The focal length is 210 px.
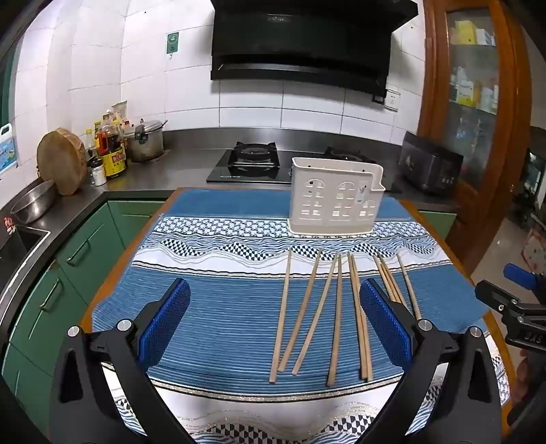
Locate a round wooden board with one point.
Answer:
(61, 161)

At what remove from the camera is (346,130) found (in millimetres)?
1046

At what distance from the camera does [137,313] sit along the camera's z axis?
24.0 cm

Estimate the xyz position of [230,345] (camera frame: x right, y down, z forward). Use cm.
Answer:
(-5.6, 15.5, 22.6)

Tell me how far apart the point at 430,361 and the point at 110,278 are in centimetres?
43.8

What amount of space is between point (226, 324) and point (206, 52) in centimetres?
117.2

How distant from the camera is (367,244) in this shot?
0.404 meters

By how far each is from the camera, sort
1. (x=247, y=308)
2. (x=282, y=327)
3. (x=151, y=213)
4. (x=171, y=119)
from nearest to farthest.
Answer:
(x=282, y=327)
(x=247, y=308)
(x=151, y=213)
(x=171, y=119)

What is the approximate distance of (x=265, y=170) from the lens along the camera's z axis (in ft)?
2.602

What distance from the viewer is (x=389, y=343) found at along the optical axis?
7.0 cm

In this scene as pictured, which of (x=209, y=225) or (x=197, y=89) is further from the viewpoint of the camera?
(x=197, y=89)

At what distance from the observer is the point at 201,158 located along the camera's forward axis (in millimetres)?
925

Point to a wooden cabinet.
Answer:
(474, 102)

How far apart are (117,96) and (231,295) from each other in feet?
4.305

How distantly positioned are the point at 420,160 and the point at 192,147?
1138 millimetres

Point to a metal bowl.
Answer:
(34, 202)

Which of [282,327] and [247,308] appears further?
[247,308]

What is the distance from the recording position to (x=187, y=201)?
0.537 meters

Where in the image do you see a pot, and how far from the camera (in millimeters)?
[145, 140], 797 millimeters

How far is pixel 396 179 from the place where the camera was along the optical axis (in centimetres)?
85.4

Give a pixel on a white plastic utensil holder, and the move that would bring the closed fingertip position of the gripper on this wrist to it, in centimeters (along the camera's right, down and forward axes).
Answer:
(336, 202), offset (11.7, -7.1, 25.9)

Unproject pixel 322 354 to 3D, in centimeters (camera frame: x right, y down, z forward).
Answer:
(6.0, 16.7, 21.9)
